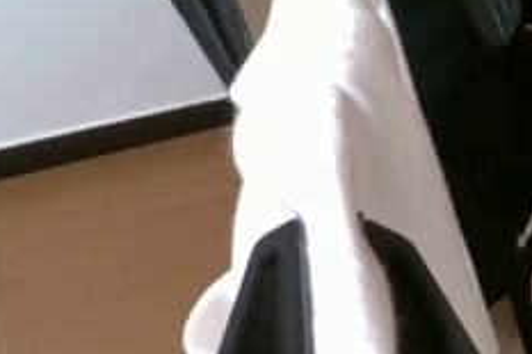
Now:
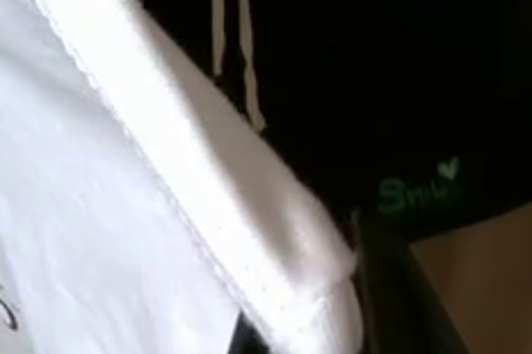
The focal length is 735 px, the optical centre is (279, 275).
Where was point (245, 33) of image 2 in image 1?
out of view
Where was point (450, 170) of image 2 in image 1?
out of view
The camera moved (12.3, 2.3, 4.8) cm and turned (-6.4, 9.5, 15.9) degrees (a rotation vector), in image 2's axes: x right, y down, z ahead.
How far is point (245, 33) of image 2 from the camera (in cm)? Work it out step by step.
Same point in image 1: out of view, so can't triangulate
Estimated depth ≈ 58.8 cm
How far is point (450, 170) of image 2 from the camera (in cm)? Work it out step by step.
Same point in image 1: out of view, so can't triangulate
Estimated depth ≈ 68.9 cm
